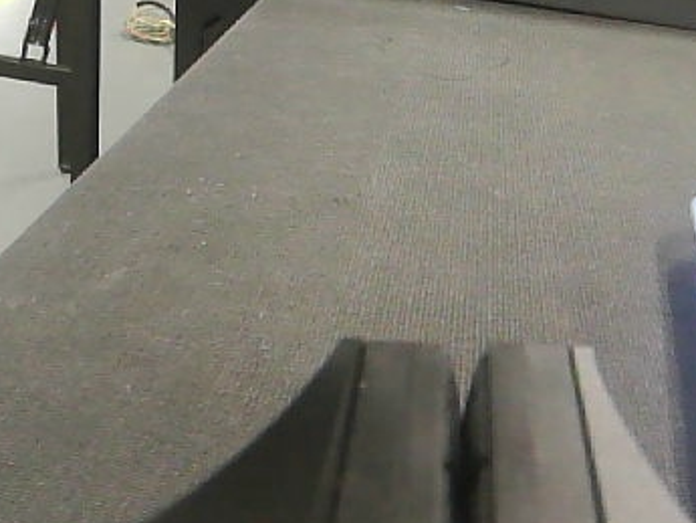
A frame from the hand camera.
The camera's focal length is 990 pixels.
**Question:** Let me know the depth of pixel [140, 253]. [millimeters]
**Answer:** 449

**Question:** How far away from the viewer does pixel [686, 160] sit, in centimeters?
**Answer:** 62.1

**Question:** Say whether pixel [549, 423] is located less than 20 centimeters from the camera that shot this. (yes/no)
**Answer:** Yes

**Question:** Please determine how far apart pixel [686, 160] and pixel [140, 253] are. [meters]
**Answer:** 0.358

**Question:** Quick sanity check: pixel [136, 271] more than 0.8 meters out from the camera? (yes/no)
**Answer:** No

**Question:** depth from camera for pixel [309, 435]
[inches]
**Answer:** 3.6

